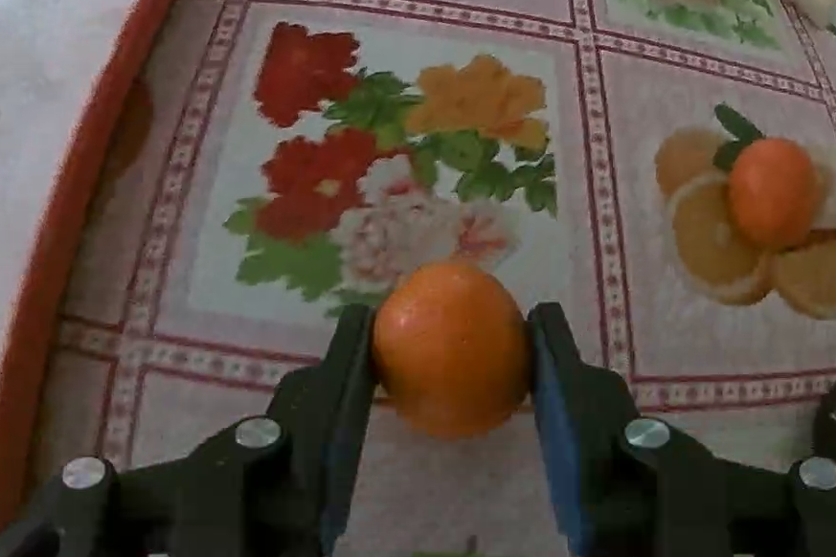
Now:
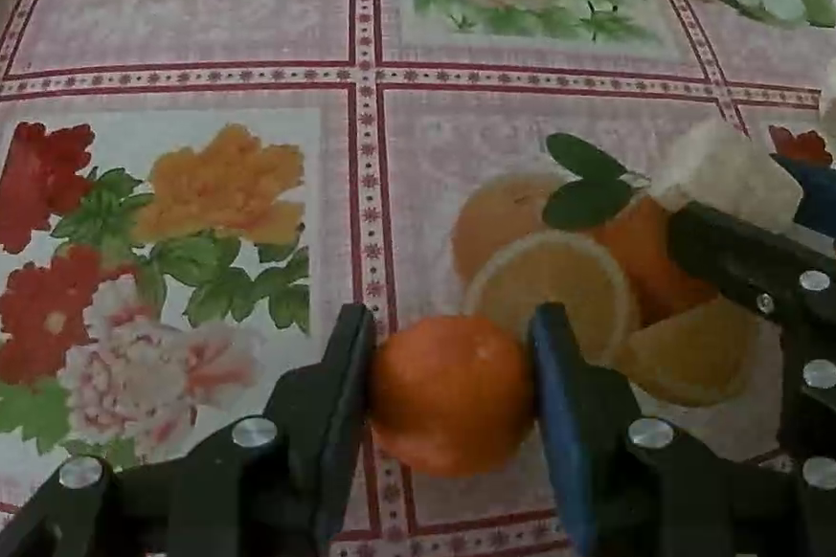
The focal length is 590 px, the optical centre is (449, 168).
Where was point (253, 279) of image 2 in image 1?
[511, 172]
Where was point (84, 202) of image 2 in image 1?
[355, 94]
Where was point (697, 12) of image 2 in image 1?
[811, 36]
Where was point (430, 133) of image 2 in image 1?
[635, 88]
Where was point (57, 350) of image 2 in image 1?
[331, 211]
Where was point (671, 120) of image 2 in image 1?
[795, 110]
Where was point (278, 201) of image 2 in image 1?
[527, 117]
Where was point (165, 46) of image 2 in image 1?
out of view
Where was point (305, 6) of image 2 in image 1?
out of view
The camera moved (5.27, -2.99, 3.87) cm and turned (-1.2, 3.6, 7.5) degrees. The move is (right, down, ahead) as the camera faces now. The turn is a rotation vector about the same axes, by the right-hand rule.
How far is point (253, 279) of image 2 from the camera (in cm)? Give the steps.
Same point in image 1: (511, 172)
Lens distortion: too large to triangulate
Depth ≈ 13.0 cm
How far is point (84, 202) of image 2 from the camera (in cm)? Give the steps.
Same point in image 1: (355, 94)
Lens distortion: too large to triangulate
Depth ≈ 13.1 cm
